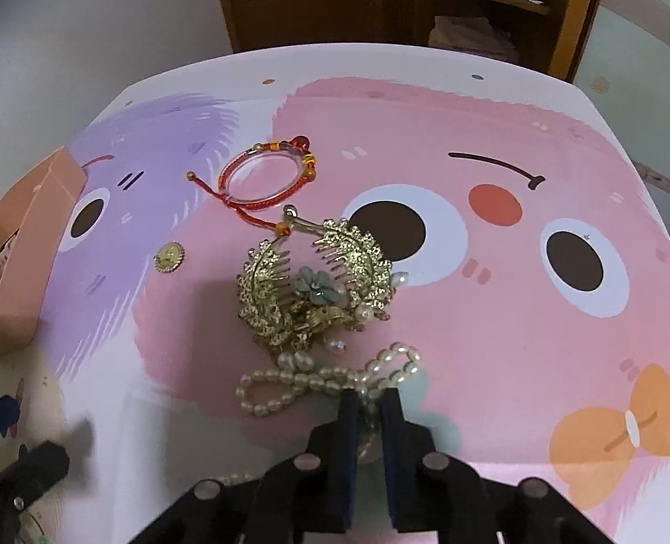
Q: How much distance separates the camera from pixel (181, 306) (inches)? Use a full sentence.
A: The distance from the camera to pixel (181, 306) is 6.2 inches.
Q: What's the depth of the blue flower at (314, 283) in this frame (inches)? Use a full sentence.
A: The blue flower at (314, 283) lies at roughly 6.0 inches from the camera.
Q: Work out how far the small round gold brooch at (170, 257) is from the blue flower at (314, 283). In inches, please. Use a full sentence.
A: The small round gold brooch at (170, 257) and the blue flower at (314, 283) sit about 3.7 inches from each other.
Q: Please tell me the depth of the cartoon-printed mat at (500, 320) as seen from the camera. In inches, please. Use a full sentence.
A: Seen from the camera, the cartoon-printed mat at (500, 320) lies at a depth of 5.4 inches.
Q: Range to the small round gold brooch at (170, 257) (inches)? Use a full sentence.
A: The small round gold brooch at (170, 257) is at a depth of 7.0 inches.
Q: which one is more distant pixel (277, 139) or pixel (159, 81)
Use a full sentence.
A: Of pixel (277, 139) and pixel (159, 81), the one with the larger depth is pixel (159, 81).
Q: Estimate depth: pixel (226, 379). In inches, please. Use a full sentence.
A: The depth at pixel (226, 379) is 5.3 inches.
Q: What's nearer the camera in this picture, pixel (122, 343) or pixel (249, 535)? Use a full sentence.
A: Comparing pixel (122, 343) and pixel (249, 535), the smaller distance from the camera belongs to pixel (249, 535).
